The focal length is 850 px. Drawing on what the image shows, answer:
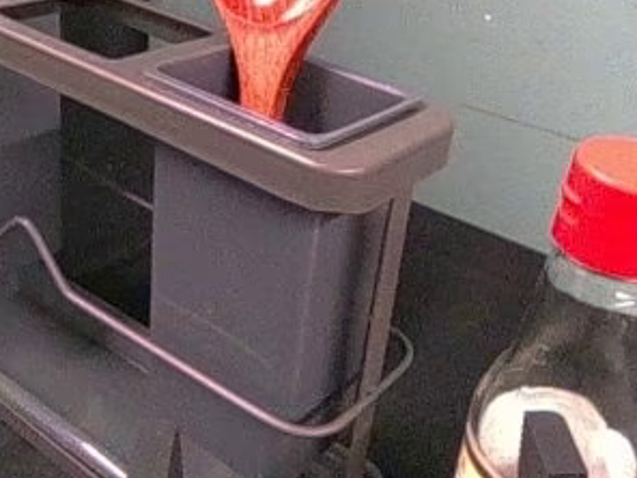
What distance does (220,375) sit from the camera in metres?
0.261

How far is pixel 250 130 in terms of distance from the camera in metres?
0.207

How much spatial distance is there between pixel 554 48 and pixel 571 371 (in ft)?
1.932

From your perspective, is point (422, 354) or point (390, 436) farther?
point (422, 354)

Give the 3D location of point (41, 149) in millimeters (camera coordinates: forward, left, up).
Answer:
(331, 110, 36)

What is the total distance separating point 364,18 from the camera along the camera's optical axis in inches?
33.06

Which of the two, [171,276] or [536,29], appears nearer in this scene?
[171,276]

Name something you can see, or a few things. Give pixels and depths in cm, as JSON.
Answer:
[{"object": "bottle", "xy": [601, 311], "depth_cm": 20.3}]

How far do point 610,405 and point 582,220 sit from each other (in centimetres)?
5.1

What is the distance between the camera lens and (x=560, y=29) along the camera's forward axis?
0.735 m

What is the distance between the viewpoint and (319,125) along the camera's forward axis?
10.10 inches

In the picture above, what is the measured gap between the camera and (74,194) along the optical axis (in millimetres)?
498

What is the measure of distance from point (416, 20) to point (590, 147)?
2.105 ft

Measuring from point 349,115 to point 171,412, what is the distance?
0.381 feet

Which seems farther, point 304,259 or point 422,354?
point 422,354

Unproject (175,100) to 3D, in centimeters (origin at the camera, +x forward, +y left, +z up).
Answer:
(21.8, 3.7, 3.6)

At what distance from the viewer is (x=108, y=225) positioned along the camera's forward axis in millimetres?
475

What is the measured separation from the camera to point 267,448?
10.11 inches
